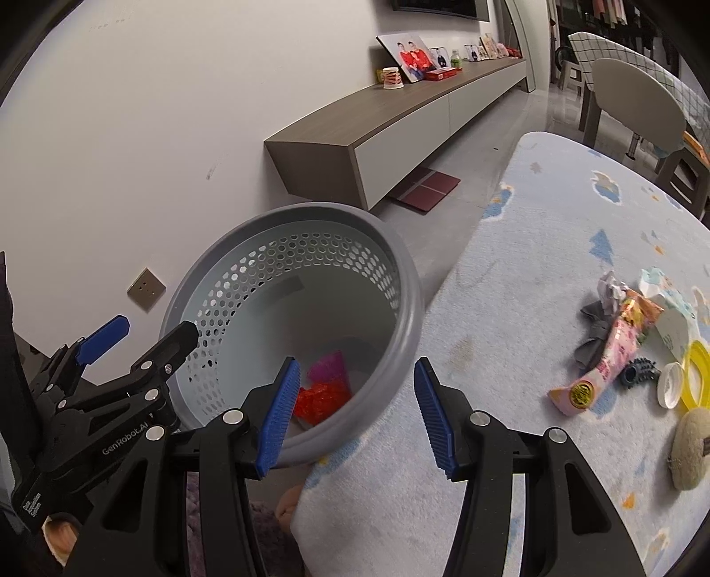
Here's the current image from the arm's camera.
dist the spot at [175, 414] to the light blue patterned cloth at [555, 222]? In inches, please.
About 13.8 inches.
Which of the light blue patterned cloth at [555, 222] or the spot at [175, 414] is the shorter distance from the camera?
The spot at [175, 414], it seems.
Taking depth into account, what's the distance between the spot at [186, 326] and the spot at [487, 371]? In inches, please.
Close to 7.8 inches.
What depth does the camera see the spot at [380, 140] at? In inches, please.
The depth is 22.3 inches.
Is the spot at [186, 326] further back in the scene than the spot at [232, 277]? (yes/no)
No.
